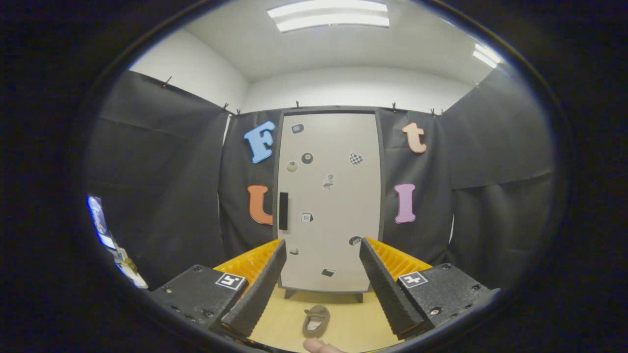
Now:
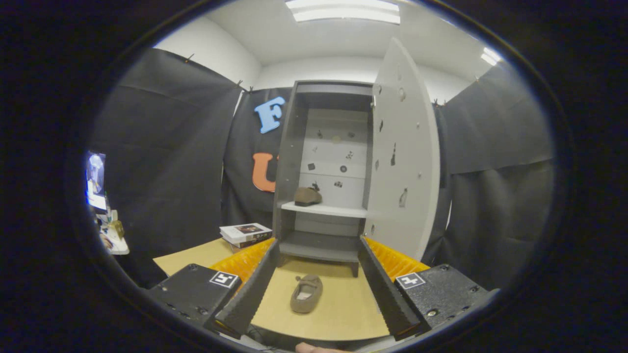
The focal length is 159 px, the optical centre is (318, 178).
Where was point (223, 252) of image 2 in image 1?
hidden
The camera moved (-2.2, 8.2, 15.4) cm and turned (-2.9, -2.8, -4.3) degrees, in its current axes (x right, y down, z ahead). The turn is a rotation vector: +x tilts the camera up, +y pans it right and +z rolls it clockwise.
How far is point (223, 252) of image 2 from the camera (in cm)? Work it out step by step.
Same point in image 1: hidden, so can't triangulate
Depth: about 40.9 cm
